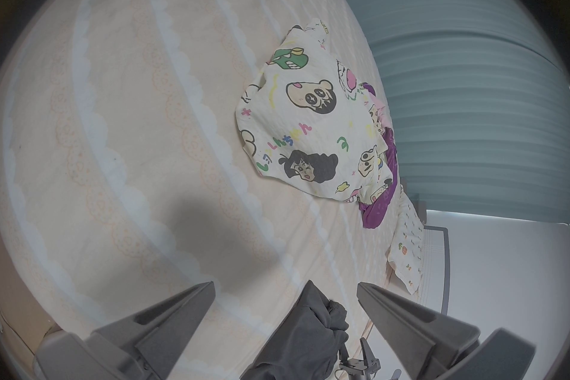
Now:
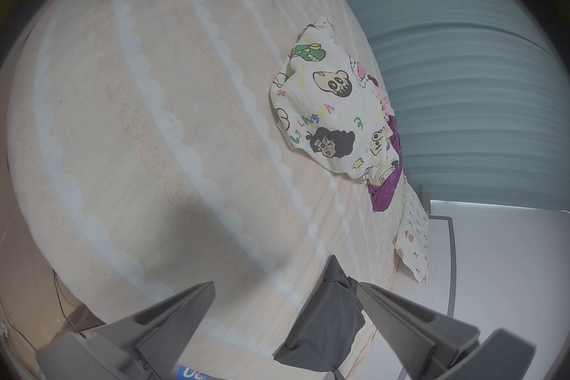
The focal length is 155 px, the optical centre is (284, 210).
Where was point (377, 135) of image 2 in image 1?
[366, 155]
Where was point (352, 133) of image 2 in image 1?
[334, 156]
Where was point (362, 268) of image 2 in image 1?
[348, 287]
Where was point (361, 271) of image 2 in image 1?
[346, 290]
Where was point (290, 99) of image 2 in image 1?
[257, 118]
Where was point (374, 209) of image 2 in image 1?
[364, 226]
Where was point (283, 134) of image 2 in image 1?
[250, 159]
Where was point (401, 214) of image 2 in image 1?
[395, 225]
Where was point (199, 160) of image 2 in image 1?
[146, 201]
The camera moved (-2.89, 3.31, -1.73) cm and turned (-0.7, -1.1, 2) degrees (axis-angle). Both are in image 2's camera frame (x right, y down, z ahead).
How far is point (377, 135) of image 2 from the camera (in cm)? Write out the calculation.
Same point in image 1: (366, 155)
Lens distortion: too large to triangulate
Depth ~ 19.4 cm
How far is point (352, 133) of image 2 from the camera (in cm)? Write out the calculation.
Same point in image 1: (334, 156)
Lens distortion: too large to triangulate
Depth ~ 16.5 cm
